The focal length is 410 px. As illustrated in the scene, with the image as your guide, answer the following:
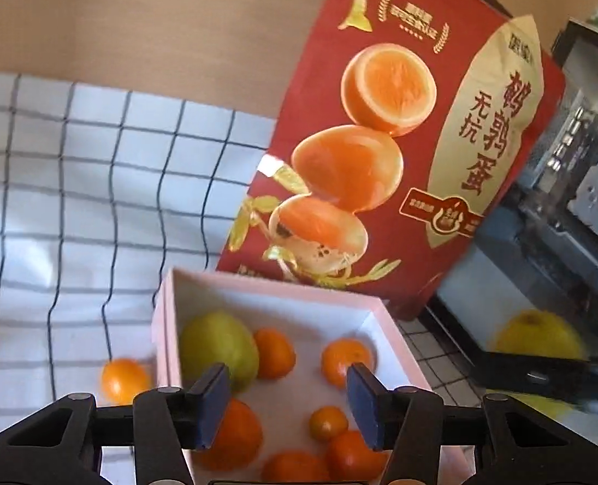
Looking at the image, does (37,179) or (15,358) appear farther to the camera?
(37,179)

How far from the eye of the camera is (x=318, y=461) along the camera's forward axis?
250 millimetres

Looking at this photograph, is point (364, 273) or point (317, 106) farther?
point (364, 273)

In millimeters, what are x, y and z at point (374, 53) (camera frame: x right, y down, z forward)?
(57, -141, 278)

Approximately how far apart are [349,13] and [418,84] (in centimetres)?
7.7

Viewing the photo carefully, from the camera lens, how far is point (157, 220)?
346mm

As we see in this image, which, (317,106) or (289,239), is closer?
(317,106)

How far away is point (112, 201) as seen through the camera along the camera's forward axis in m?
0.319

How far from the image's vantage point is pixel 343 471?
24.8 centimetres

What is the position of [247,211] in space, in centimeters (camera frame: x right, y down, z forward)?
(-4.3, -2.6, 34.6)

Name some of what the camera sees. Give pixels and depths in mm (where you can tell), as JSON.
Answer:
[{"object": "pink box", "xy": [386, 333], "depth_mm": 356}, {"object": "checked cloth", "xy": [12, 219], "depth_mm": 243}, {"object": "green pear", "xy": [220, 355]}, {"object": "red snack bag", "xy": [411, 131], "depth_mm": 310}]

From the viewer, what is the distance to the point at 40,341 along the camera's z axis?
0.841ft

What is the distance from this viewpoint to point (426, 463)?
0.066 m

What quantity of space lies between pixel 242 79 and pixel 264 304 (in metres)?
0.193

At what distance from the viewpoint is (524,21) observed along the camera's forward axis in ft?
0.995

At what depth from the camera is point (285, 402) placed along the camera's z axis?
1.019ft

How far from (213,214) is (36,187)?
175mm

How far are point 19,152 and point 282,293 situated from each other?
25.0 centimetres
